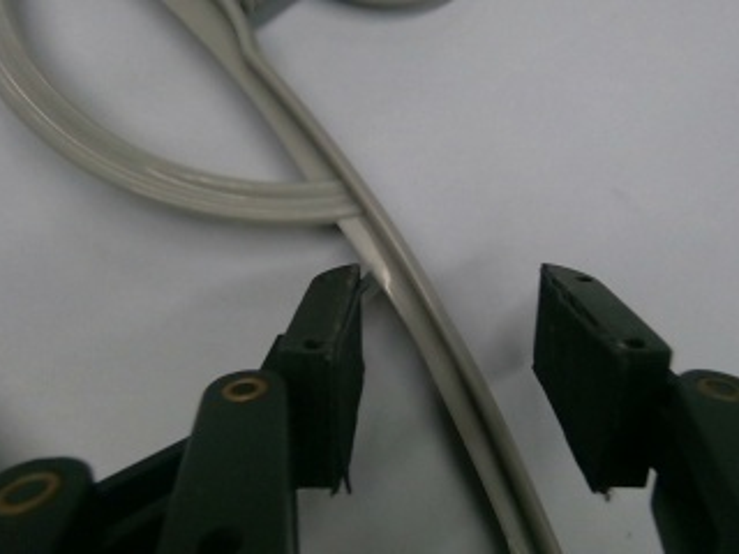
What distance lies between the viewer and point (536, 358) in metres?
0.101

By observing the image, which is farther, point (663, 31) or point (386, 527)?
point (663, 31)

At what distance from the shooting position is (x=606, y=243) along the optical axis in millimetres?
118

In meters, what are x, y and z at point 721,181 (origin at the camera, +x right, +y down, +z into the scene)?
(0.092, -0.025, 0.124)

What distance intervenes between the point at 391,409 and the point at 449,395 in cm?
1.2

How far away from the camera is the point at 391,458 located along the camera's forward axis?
4.02 inches

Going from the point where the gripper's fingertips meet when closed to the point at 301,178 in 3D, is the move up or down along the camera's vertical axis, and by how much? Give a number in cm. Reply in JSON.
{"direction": "up", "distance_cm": 2.7}

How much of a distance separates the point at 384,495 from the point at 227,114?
0.087 meters

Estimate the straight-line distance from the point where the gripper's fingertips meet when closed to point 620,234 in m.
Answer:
0.049

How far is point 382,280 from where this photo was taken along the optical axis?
3.71 inches

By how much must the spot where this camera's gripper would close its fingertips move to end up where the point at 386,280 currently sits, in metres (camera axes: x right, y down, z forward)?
(-0.013, -0.007, -0.019)

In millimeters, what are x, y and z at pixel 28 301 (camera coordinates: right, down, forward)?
(-60, 4, 91)

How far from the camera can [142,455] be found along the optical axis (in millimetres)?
87

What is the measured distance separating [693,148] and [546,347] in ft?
0.263

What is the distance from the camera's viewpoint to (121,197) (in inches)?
3.80

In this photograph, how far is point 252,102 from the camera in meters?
0.109

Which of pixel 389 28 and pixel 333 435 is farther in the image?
pixel 389 28

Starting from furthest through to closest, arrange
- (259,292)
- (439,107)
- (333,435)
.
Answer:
(439,107) > (259,292) > (333,435)

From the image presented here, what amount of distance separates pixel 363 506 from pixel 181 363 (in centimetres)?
4.5

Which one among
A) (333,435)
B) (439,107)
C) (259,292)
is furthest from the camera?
(439,107)

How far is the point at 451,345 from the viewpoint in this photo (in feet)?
0.309

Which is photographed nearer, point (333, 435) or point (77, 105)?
point (333, 435)

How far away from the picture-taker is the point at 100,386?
0.331 feet

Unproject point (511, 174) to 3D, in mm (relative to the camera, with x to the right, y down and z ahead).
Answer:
(34, -24, 117)

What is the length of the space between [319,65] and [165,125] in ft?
0.123

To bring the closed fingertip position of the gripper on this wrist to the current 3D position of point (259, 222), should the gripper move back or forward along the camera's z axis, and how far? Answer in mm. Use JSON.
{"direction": "back", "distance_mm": 17}

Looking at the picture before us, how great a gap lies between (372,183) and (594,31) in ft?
0.262
